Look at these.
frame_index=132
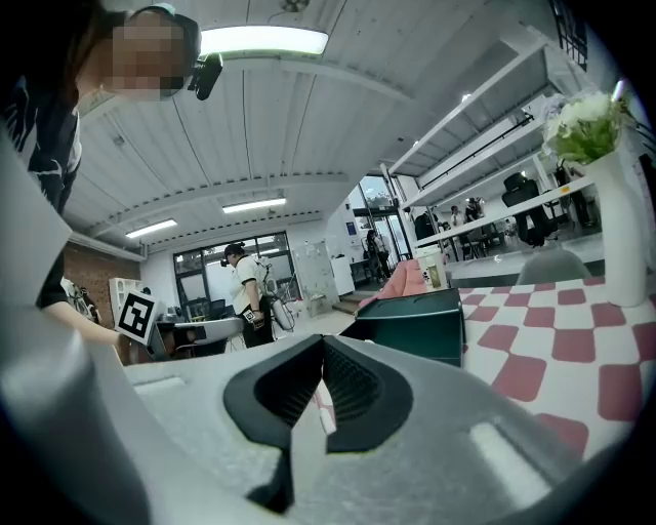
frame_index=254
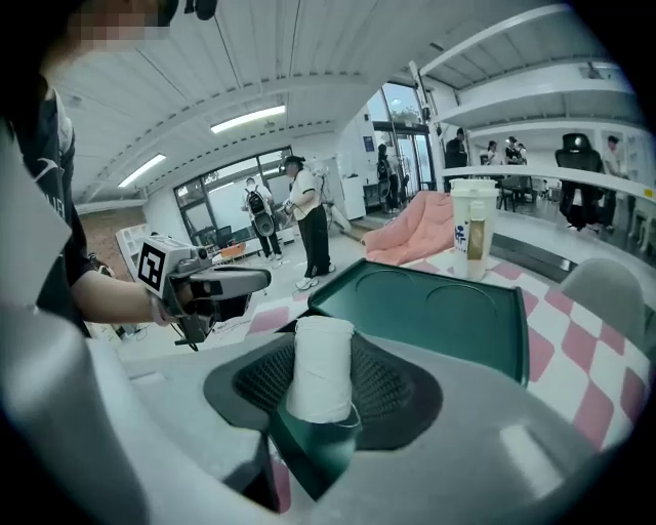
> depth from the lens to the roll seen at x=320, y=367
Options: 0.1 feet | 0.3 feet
0.3 feet
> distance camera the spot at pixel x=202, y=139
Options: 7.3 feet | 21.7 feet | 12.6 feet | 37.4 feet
7.3 feet
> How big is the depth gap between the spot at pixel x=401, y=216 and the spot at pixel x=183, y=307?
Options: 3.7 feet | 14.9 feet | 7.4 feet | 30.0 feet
3.7 feet
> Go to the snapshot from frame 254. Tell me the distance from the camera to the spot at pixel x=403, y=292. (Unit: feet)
0.6 feet
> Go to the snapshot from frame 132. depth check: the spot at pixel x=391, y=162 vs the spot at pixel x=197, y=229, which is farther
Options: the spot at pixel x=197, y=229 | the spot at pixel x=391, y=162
the spot at pixel x=391, y=162
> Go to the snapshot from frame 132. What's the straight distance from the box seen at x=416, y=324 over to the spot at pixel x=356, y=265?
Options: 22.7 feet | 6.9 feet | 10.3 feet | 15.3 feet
15.3 feet
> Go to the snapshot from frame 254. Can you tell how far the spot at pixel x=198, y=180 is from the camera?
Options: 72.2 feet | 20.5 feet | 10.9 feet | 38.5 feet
10.9 feet
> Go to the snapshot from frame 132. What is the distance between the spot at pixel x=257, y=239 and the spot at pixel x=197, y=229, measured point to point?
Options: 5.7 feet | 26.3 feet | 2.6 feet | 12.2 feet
5.7 feet
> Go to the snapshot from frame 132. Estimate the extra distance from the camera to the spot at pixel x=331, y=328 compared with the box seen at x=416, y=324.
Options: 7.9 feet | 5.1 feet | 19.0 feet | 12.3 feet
7.9 feet
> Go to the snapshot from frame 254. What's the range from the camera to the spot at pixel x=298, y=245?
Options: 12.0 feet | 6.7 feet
12.0 feet
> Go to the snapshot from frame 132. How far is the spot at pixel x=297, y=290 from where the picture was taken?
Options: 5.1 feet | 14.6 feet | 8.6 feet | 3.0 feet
14.6 feet
